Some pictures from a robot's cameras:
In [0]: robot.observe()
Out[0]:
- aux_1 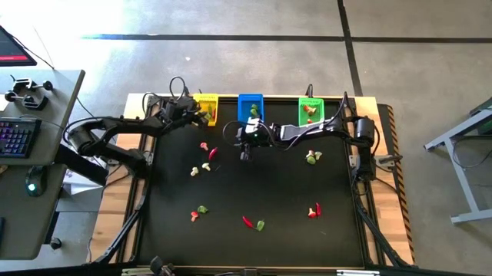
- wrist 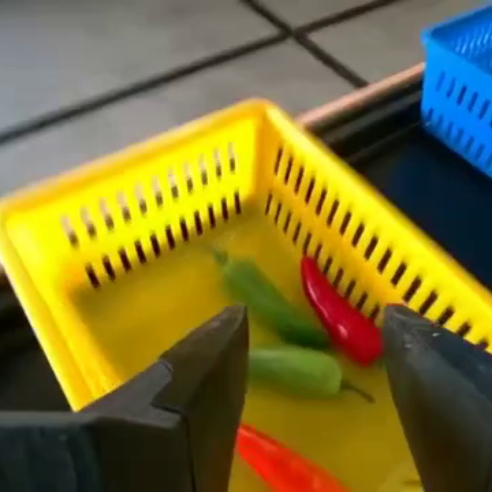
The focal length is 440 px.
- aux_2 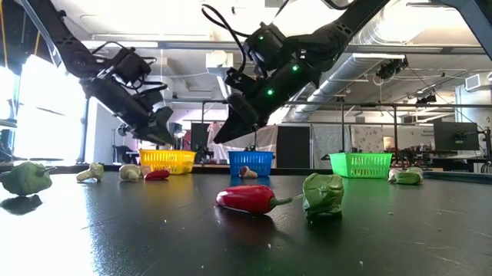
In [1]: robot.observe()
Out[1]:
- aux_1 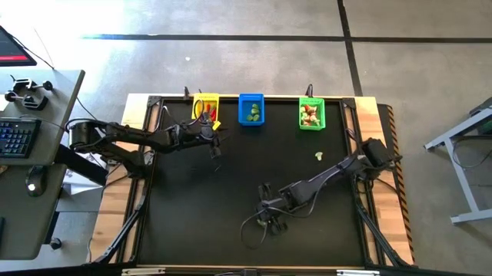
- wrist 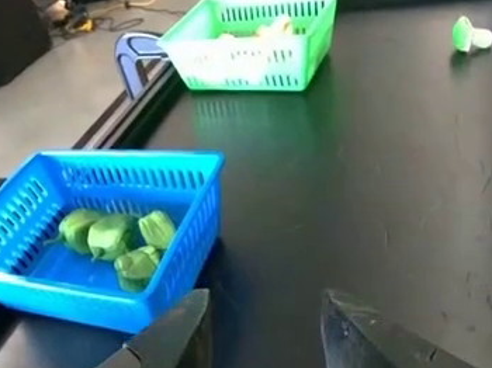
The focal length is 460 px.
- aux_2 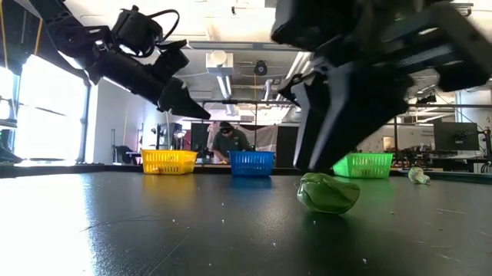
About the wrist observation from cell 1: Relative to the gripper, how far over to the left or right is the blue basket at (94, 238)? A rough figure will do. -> Left by 10 cm
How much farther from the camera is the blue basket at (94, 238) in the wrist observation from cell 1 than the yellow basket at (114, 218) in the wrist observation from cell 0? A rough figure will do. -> 13 cm
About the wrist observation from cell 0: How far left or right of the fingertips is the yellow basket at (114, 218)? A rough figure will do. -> Left by 7 cm
